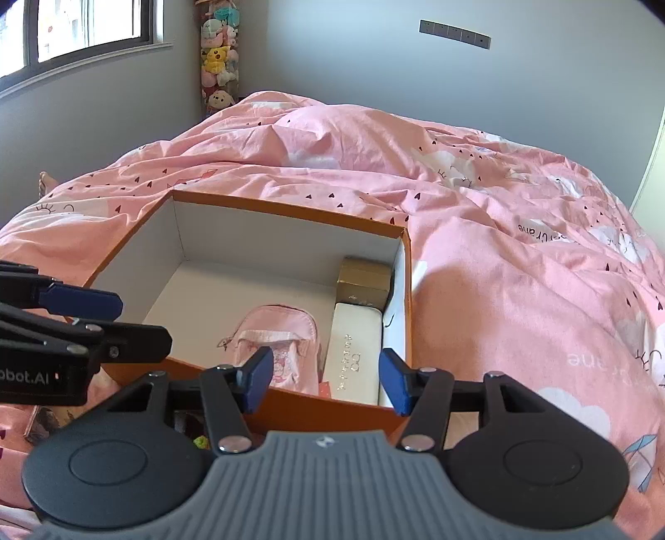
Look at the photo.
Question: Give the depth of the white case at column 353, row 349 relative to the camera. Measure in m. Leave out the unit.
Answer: 0.322

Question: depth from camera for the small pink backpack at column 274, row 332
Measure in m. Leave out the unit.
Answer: 0.282

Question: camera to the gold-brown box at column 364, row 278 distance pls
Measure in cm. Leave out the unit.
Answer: 35.5

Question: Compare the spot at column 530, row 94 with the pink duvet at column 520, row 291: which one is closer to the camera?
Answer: pink duvet at column 520, row 291

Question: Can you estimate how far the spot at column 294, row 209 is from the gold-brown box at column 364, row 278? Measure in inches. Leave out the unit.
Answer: 4.4

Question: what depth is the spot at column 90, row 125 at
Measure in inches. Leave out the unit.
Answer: 42.7

